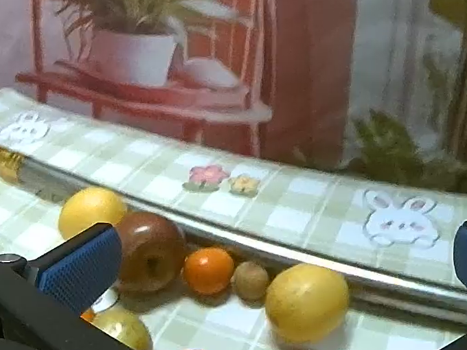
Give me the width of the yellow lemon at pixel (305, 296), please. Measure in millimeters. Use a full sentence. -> The yellow lemon at pixel (305, 296) has a width of 56 mm.
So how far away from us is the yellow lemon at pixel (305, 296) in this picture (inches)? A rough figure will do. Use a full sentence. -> Along the camera's viewing axis, the yellow lemon at pixel (305, 296) is 13 in out.
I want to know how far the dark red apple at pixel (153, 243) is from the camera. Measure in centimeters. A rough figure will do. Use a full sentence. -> The dark red apple at pixel (153, 243) lies at roughly 36 cm from the camera.
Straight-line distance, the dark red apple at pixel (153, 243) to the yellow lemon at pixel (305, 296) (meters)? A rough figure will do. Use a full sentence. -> The direct distance between the dark red apple at pixel (153, 243) and the yellow lemon at pixel (305, 296) works out to 0.12 m.
